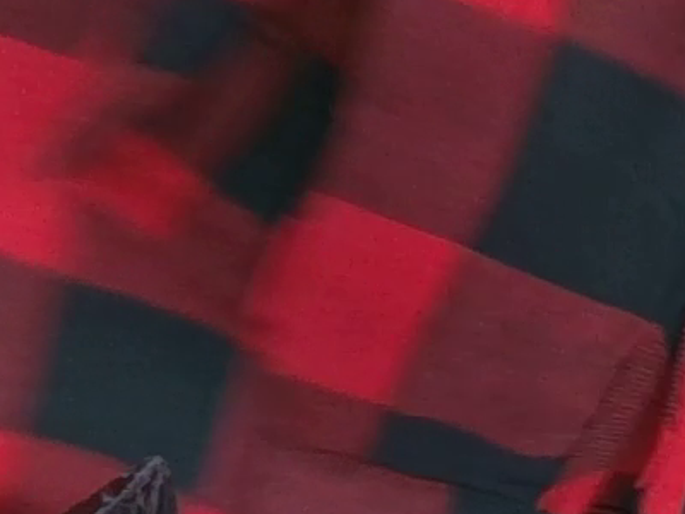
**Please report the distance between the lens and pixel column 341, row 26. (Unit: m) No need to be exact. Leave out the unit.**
0.19

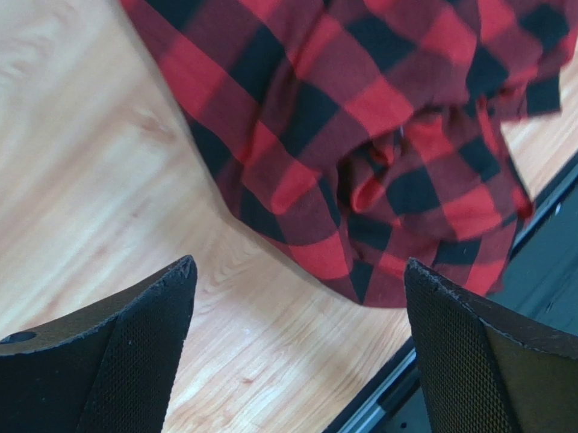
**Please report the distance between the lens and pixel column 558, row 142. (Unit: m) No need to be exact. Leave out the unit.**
0.36

